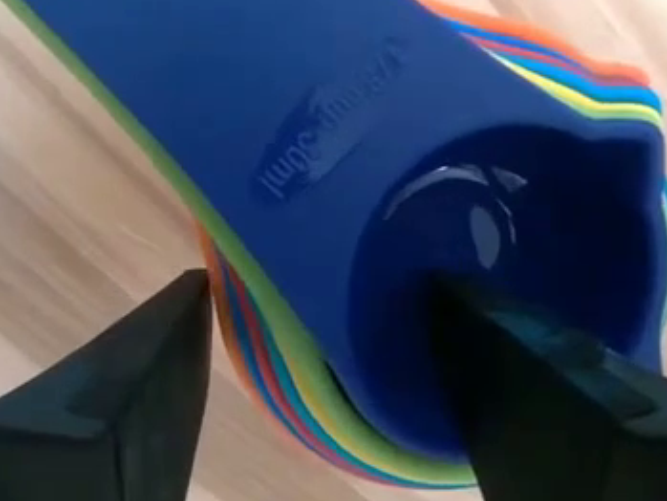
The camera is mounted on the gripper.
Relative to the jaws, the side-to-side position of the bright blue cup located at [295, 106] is 7 mm left.
